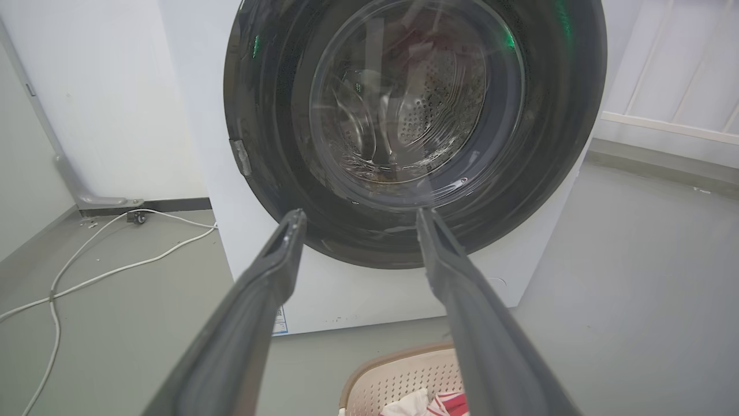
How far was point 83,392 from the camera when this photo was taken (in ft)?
1.751

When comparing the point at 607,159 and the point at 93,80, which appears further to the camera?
the point at 607,159

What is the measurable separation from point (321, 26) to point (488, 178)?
0.325 meters

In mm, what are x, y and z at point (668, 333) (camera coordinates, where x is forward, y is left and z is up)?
(632, -715, -321)

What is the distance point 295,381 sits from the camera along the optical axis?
565 mm

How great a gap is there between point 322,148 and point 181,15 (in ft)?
0.711

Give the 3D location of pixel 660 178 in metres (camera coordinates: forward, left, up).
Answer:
(1.308, -1.410, 0.101)

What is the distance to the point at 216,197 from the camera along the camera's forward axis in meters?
0.414

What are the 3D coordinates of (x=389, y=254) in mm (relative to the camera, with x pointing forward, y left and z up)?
(485, -37, -94)

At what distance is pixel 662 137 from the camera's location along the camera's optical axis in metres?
1.325

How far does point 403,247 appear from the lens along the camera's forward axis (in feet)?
1.594

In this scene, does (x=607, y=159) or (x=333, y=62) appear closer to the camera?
(x=333, y=62)

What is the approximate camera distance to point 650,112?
130.9 centimetres

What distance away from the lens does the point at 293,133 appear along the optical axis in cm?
37.6

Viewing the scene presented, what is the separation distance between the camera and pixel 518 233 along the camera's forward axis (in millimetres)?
551

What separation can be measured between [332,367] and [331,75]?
55.8cm

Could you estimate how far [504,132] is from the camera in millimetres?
433

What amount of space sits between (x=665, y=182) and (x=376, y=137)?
1604 millimetres

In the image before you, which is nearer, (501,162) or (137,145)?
(501,162)

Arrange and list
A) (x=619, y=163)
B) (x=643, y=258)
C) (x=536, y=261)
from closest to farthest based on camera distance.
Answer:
(x=536, y=261)
(x=643, y=258)
(x=619, y=163)

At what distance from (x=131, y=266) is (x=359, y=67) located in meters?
0.923

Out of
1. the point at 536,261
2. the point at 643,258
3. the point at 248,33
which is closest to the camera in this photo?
the point at 248,33

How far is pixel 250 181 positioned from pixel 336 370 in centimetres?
44.1
